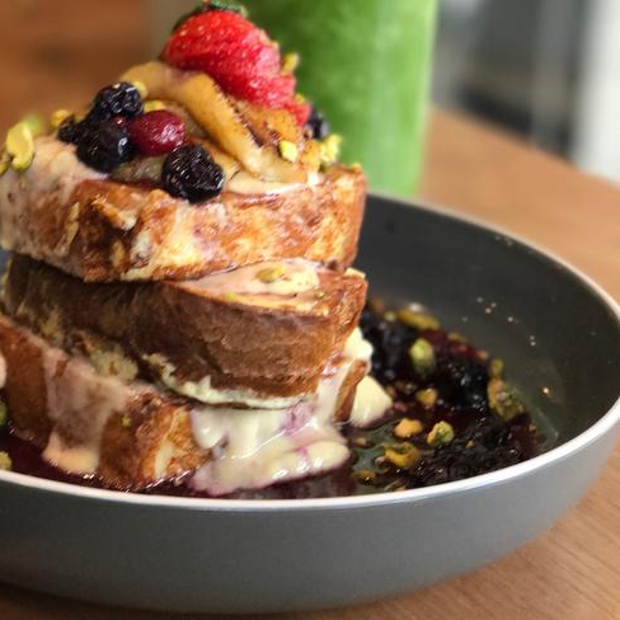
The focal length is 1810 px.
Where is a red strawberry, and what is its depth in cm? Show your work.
Location: (234, 59)
Endpoints: (181, 26), (308, 108)
Apparent size = sqrt((308 - 181)^2 + (108 - 26)^2) = 151 px
Physical size ≈ 3.8 cm
Depth = focal length * physical size / apparent size = 1810 * 3.8 / 151 = 45.5 cm
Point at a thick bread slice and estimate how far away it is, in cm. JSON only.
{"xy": [163, 222], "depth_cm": 42.7}
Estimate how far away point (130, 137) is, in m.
0.44
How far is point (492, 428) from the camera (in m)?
0.46
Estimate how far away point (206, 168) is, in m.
0.43
